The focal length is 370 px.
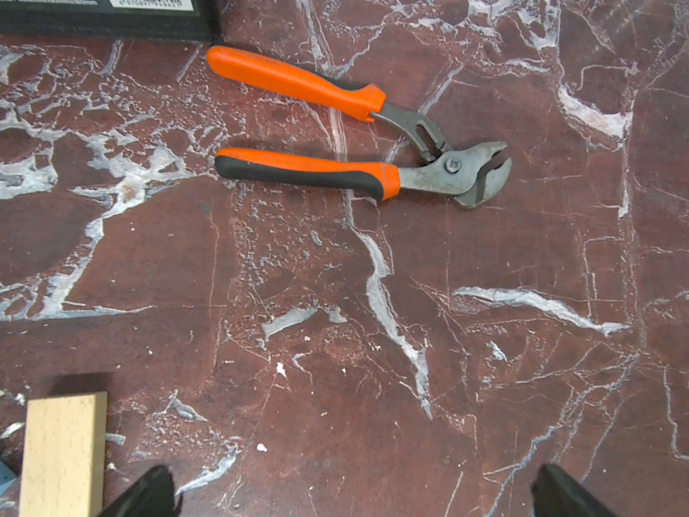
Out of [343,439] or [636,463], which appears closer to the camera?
[343,439]

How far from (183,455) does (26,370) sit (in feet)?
0.295

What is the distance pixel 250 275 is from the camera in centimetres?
21.9

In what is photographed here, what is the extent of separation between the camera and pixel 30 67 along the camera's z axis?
0.739 feet

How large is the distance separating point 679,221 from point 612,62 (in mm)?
130

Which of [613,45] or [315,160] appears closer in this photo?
[315,160]

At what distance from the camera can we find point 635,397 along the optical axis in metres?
0.241

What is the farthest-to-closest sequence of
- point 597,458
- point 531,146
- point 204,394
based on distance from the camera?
point 531,146
point 597,458
point 204,394

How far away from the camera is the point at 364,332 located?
22.3 centimetres

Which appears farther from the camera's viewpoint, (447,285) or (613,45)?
(613,45)

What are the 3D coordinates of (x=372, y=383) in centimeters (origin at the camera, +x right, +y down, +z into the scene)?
(1.7, 7.0, 21.7)

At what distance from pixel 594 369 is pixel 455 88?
20.6 centimetres

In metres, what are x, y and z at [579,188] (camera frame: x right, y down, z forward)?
(0.174, -0.048, 0.268)

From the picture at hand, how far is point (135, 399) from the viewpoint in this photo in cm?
19.6

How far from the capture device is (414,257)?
0.238 metres

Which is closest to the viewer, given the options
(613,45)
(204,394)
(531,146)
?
(204,394)

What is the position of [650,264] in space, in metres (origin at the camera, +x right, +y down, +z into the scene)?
(0.226, 0.005, 0.265)

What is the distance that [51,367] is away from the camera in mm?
193

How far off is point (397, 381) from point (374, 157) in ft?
0.447

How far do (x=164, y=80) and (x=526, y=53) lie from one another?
0.261 m

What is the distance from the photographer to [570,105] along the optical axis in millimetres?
282

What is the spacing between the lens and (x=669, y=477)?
233 millimetres

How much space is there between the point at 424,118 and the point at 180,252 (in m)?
0.175
